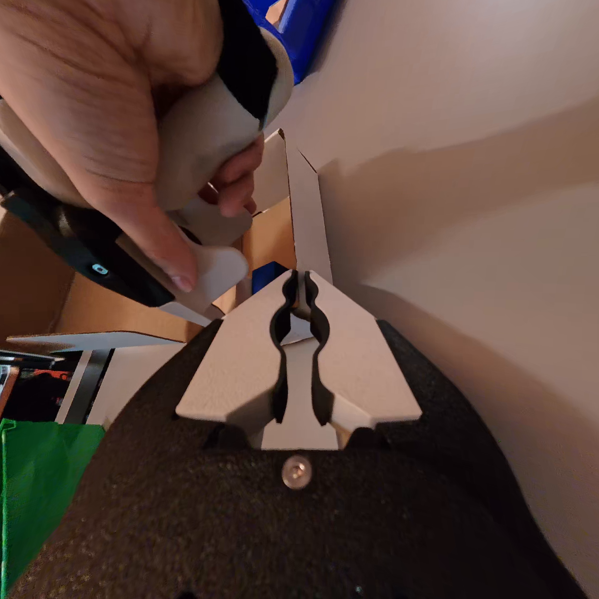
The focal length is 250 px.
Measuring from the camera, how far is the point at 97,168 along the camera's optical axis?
0.263ft

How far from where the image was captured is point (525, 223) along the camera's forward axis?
0.129 meters

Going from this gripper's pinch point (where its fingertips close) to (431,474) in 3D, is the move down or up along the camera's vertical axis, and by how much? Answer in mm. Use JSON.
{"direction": "down", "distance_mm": 49}

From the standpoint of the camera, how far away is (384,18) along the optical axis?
24.2 cm

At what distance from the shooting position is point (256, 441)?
0.615ft

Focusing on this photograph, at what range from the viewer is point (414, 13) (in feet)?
0.719

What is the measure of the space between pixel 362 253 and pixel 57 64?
0.163 m

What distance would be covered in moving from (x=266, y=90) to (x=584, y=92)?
0.538 ft

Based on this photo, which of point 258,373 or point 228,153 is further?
point 228,153

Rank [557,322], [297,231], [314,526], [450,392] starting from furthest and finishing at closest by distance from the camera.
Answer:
[297,231] → [557,322] → [450,392] → [314,526]

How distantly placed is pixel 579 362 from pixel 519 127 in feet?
0.428

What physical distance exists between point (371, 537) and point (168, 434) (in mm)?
48

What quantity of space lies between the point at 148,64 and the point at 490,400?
0.609ft

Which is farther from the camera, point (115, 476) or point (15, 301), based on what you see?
point (15, 301)

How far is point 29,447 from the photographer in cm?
26.9

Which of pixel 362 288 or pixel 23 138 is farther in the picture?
pixel 362 288

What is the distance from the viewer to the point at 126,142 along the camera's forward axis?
0.079 m

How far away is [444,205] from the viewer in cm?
15.7

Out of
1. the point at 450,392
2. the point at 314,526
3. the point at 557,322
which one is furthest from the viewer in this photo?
the point at 557,322

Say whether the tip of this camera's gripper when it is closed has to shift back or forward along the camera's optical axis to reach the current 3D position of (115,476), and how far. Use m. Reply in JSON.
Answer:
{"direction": "back", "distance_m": 0.100}

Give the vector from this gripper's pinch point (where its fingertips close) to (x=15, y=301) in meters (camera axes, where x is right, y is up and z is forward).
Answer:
(-0.192, -0.016, 0.017)

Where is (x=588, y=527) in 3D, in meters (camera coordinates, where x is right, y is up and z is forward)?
(0.105, -0.083, 0.091)

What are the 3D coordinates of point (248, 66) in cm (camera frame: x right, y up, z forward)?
(-1.8, 8.3, 8.9)

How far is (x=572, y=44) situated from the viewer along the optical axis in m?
0.139

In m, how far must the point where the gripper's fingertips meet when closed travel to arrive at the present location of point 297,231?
0.030

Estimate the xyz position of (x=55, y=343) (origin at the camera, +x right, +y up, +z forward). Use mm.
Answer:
(-154, -28, 159)

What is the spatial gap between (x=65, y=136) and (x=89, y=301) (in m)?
0.173
